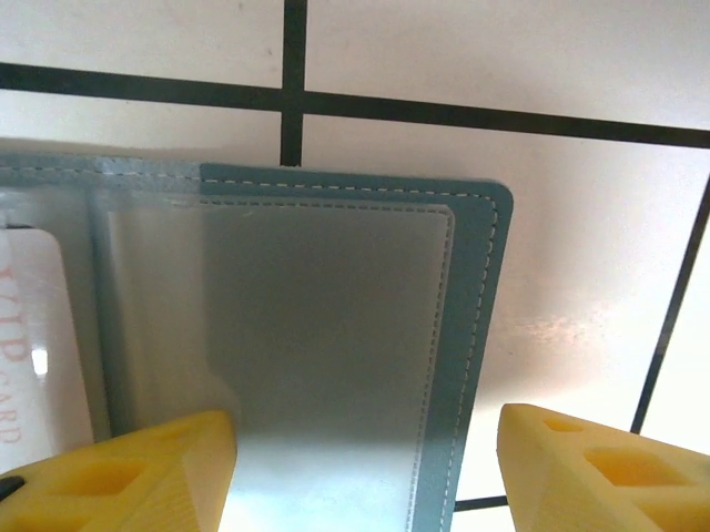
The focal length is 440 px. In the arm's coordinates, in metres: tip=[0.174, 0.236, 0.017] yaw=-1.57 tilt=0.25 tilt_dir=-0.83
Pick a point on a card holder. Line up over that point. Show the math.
Card holder: pixel (312, 304)
Spot straight below the gripper: (360, 419)
Error right in the image: about -0.009 m
Error up in the image: about 0.029 m
Image right, in the arm's axes = (cos(yaw), sin(yaw)) = (cos(-1.57), sin(-1.57)) = (0.001, -1.000)
Image up, in the arm's axes = (-sin(yaw), cos(yaw)) = (1.000, 0.001)
Move = error right * image right + error up * image up = -0.009 * (0.001, -1.000) + 0.029 * (1.000, 0.001) = (0.029, 0.009) m
New position = tip + move = (0.174, 0.236) + (0.029, 0.009) = (0.203, 0.245) m
Distance to move = sqrt(0.029^2 + 0.009^2) = 0.030 m
Lined up to begin with (within 0.02 m)? 0.030 >= 0.02, so no
